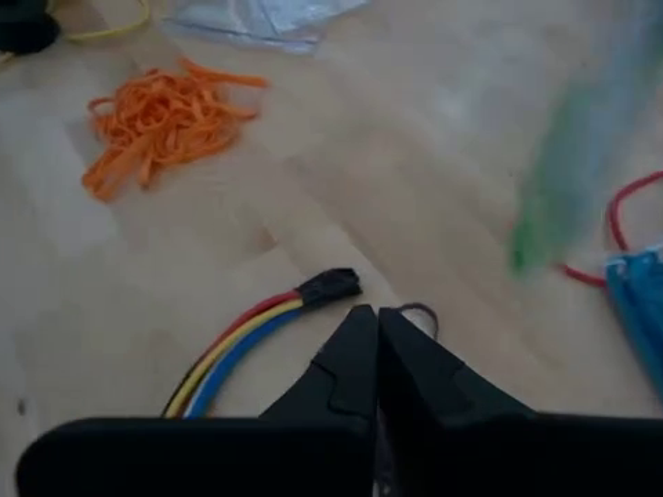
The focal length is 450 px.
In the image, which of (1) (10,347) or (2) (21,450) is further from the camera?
(1) (10,347)

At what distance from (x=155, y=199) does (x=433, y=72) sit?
0.275m

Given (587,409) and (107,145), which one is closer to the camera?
(587,409)

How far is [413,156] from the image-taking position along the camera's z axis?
363 millimetres

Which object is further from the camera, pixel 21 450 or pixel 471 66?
pixel 471 66

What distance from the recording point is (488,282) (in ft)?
0.986

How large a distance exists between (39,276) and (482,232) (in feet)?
1.009

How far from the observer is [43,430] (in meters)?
0.246

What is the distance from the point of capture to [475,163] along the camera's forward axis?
0.359 metres

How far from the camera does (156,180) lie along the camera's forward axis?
0.346 metres

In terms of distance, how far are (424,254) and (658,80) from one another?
1.017 feet

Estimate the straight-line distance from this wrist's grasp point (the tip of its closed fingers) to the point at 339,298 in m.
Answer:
0.178

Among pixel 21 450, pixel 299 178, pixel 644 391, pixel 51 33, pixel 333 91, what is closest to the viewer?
pixel 21 450

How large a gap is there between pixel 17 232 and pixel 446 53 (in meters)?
0.401

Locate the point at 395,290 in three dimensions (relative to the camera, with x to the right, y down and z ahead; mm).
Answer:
(42, 28, 296)

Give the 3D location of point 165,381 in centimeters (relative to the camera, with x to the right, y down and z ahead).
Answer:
(-9.8, 7.8, 26.2)

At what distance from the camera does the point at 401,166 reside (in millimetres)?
357

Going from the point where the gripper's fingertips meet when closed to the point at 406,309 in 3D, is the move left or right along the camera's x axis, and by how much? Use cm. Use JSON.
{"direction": "right", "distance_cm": 3.9}

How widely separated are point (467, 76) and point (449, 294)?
23.3 cm

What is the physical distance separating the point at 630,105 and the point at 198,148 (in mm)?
380

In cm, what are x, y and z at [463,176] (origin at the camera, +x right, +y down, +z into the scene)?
(10.3, -5.7, 35.2)

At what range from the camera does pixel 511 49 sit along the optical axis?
1.457 feet

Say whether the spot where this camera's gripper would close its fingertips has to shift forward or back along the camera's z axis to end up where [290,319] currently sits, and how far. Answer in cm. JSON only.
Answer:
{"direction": "forward", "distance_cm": 17.4}

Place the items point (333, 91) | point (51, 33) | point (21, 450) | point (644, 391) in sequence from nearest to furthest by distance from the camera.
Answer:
point (21, 450) < point (644, 391) < point (333, 91) < point (51, 33)

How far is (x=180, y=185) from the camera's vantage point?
343 millimetres

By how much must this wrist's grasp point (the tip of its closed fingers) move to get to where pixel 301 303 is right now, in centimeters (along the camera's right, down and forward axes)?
(-2.8, 1.4, 16.7)

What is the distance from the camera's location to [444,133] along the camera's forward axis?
1.238ft
